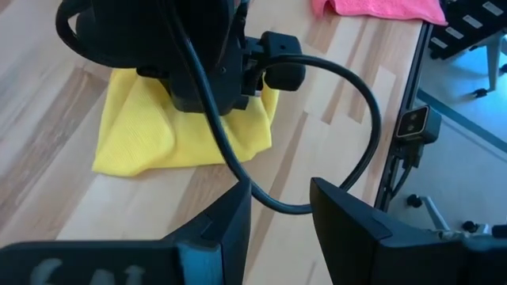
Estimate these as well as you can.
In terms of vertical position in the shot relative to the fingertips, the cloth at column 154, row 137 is further up.
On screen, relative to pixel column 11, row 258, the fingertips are higher.
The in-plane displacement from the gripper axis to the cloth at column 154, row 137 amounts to 111 mm left and 24 mm down.
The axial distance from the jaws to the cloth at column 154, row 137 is 144 mm.
